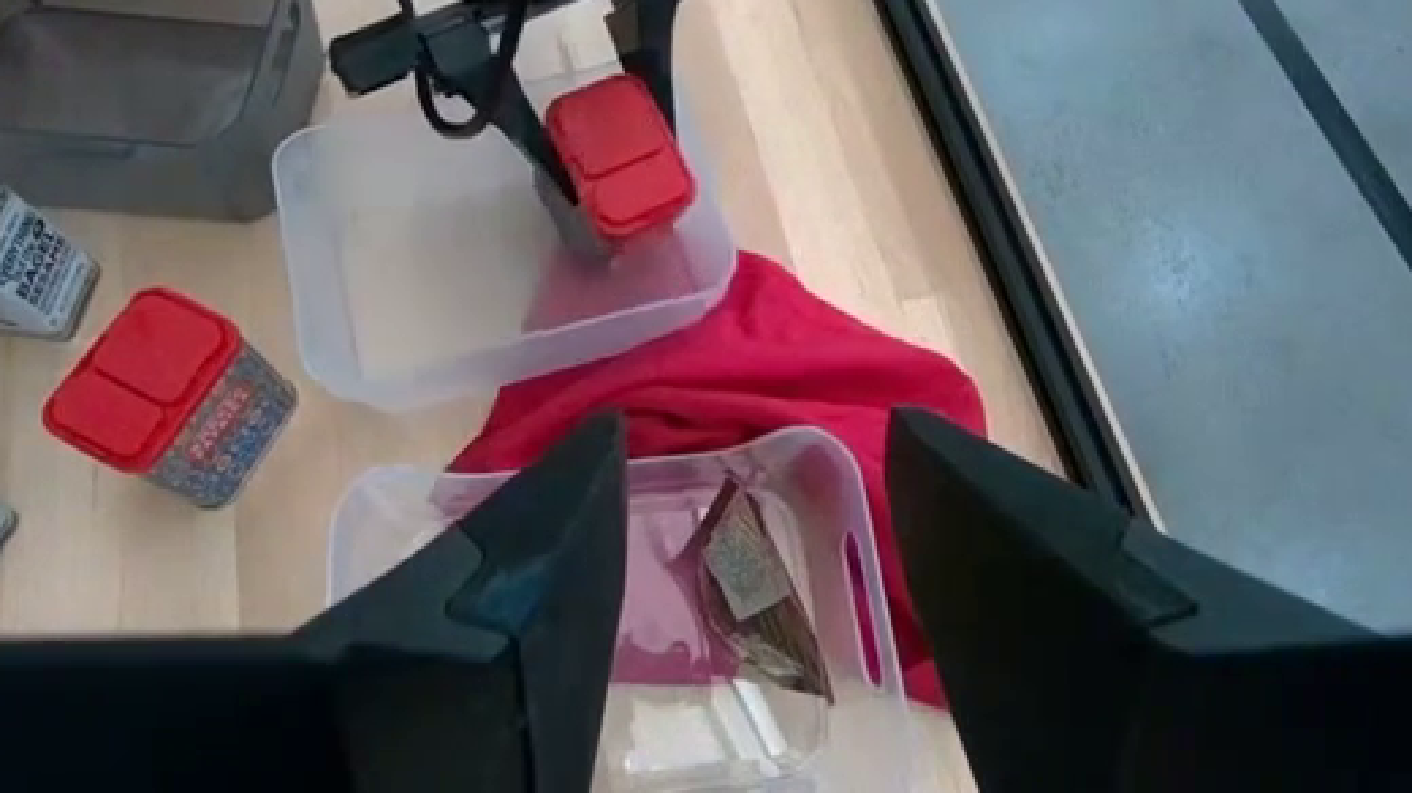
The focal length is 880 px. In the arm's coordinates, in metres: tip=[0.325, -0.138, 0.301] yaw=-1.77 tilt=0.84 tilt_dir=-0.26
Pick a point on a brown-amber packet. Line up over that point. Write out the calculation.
Brown-amber packet: pixel (756, 612)
Spot straight below the gripper: (643, 669)
Gap right in the image: about 0.038 m
Gap up in the image: about 0.014 m
Image right, in the arm's axes = (cos(yaw), sin(yaw)) = (cos(-1.77), sin(-1.77)) = (-0.198, -0.980)
Image up, in the arm's axes = (-sin(yaw), cos(yaw)) = (0.980, -0.198)
Move = gap right * image right + gap up * image up = 0.038 * (-0.198, -0.980) + 0.014 * (0.980, -0.198) = (0.006, -0.040) m
Target = tip + move = (0.325, -0.138) + (0.006, -0.040) = (0.331, -0.178) m
Distance to move = sqrt(0.006^2 + (-0.040)^2) = 0.040 m
Lined up already (within 0.02 m)? 0.040 >= 0.02, so no
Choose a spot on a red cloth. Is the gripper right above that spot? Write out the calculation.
Red cloth: pixel (777, 362)
Spot straight below the gripper: (643, 669)
Gap right in the image: about 0.053 m
Gap up in the image: about 0.120 m
Image right, in the arm's axes = (cos(yaw), sin(yaw)) = (cos(-1.77), sin(-1.77)) = (-0.198, -0.980)
Image up, in the arm's axes = (-sin(yaw), cos(yaw)) = (0.980, -0.198)
Move = gap right * image right + gap up * image up = 0.053 * (-0.198, -0.980) + 0.120 * (0.980, -0.198) = (0.107, -0.076) m
Target = tip + move = (0.325, -0.138) + (0.107, -0.076) = (0.432, -0.214) m
Distance to move = sqrt(0.107^2 + (-0.076)^2) = 0.131 m
Lined up (within 0.02 m)? 0.131 >= 0.02, so no
